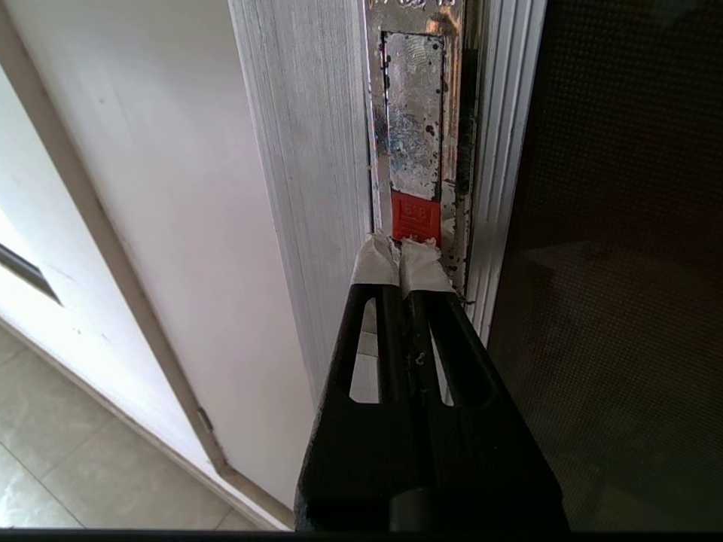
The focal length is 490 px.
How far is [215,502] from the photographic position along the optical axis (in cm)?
143.1

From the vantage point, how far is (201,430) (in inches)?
45.26

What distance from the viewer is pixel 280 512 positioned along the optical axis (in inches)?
48.36

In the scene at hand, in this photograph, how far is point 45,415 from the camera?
67.76 inches

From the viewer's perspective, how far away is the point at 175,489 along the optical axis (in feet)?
4.833

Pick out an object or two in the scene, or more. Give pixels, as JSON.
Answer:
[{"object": "red latch", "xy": [416, 214]}]

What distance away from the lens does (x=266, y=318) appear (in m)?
0.630
